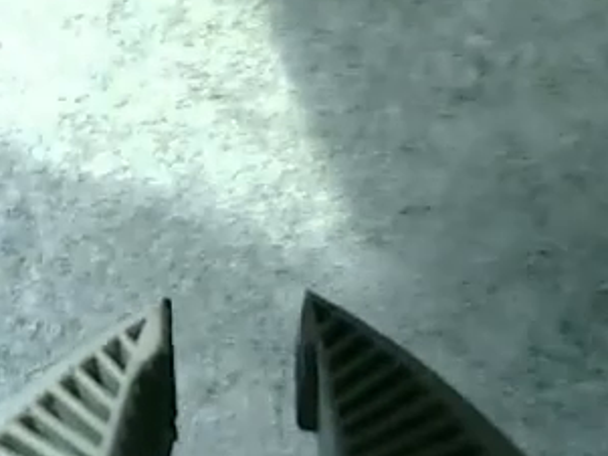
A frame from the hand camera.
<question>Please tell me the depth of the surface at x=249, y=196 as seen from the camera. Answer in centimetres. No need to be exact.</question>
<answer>27 centimetres</answer>
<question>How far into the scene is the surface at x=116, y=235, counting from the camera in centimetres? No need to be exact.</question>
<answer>27 centimetres</answer>
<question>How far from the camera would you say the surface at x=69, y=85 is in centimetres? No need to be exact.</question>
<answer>29 centimetres</answer>
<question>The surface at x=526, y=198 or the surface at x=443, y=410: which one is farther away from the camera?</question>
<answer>the surface at x=526, y=198</answer>
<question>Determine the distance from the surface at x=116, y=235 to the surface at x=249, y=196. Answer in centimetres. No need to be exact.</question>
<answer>4 centimetres</answer>
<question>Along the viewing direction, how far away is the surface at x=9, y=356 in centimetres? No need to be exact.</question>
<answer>27 centimetres</answer>
